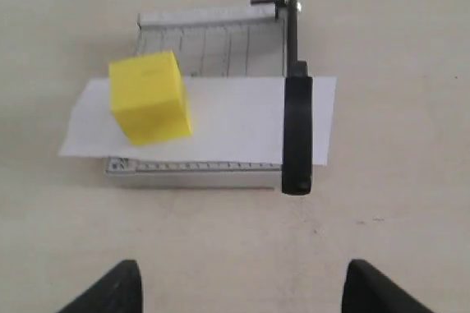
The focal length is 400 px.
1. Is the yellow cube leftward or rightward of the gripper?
left
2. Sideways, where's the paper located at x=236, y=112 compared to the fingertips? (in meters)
left by 0.005
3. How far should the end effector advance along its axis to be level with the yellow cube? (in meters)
0.253
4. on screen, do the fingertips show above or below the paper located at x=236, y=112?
below
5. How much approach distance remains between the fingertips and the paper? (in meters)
0.302
